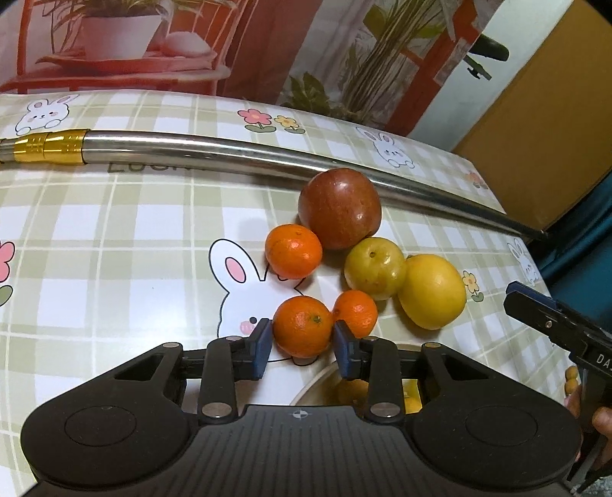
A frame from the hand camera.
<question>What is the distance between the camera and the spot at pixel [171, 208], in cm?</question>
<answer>19.1 cm</answer>
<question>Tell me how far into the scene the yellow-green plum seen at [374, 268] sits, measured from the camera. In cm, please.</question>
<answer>18.6 cm</answer>
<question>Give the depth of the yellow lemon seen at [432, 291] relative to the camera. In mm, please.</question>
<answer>192 mm</answer>
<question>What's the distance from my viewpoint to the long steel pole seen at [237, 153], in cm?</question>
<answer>21.6 cm</answer>
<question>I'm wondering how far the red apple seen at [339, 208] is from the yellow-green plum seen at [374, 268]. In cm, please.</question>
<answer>4.6 cm</answer>
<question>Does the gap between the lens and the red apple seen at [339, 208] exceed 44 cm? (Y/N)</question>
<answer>N</answer>
